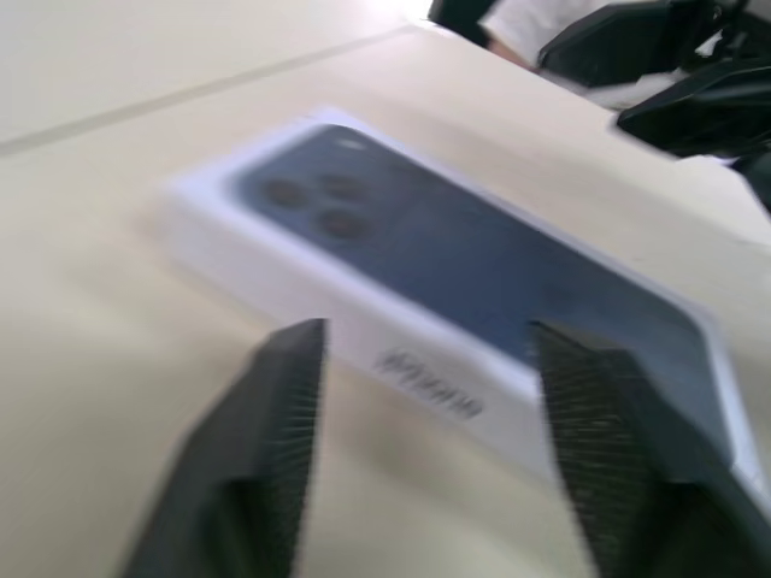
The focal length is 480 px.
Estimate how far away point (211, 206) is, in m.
0.134
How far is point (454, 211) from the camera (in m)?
0.180
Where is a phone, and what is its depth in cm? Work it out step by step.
Location: (368, 205)
Edge pixels: (276, 156), (716, 396)
Apparent span = √((716 − 276)² + (396 − 156)²) = 501 px
Actual span ≈ 16.7 cm
Depth = focal length × actual span / apparent span = 480 × 16.7 / 501 = 16.0 cm
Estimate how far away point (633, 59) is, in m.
0.195
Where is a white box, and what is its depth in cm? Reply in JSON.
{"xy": [387, 336], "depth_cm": 12.9}
